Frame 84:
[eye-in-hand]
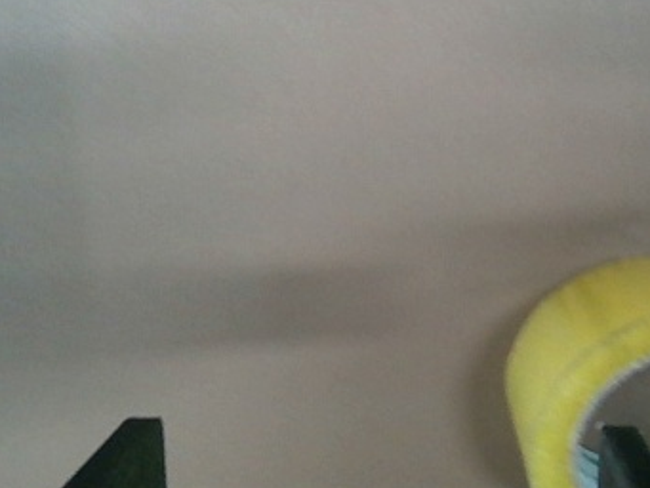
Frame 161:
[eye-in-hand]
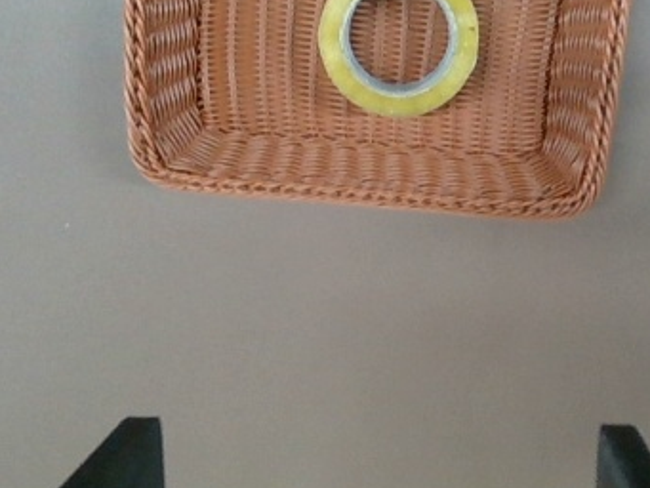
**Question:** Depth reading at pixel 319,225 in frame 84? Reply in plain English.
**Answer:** 28.2 centimetres.

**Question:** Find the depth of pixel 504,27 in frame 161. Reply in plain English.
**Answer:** Pixel 504,27 in frame 161 sits about 55.0 centimetres away.

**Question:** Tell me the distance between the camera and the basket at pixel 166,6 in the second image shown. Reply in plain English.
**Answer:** 54.0 centimetres, roughly.

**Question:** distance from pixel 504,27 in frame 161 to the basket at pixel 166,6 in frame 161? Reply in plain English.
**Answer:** The distance is about 25.1 centimetres.

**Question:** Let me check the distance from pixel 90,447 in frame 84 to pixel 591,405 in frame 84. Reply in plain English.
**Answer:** It's about 20.1 centimetres.

